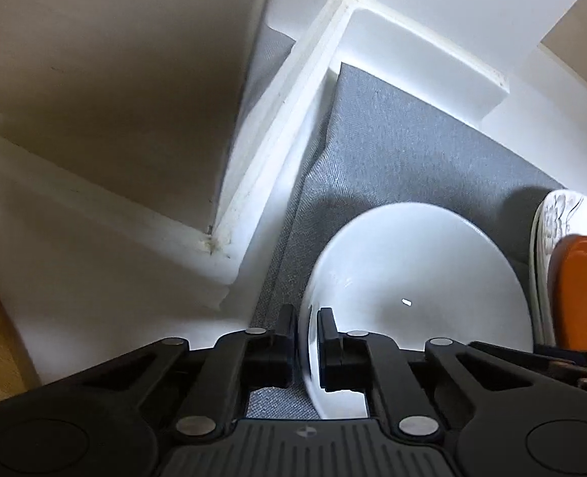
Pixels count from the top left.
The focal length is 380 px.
Which lies at the greater depth: the point at <395, 412> or the point at <305, 124>?
The point at <305, 124>.
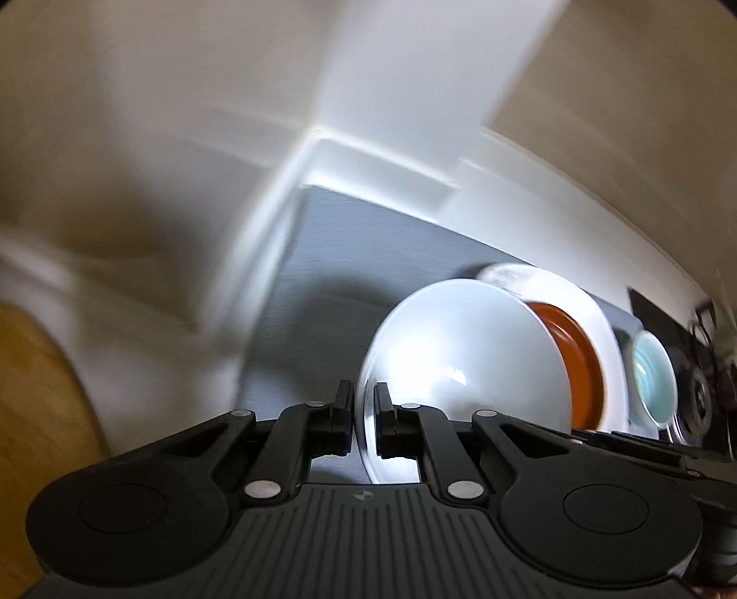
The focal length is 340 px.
Which lies at the greater depth: the point at <269, 351> or the point at <422, 520>?
The point at <269, 351>.
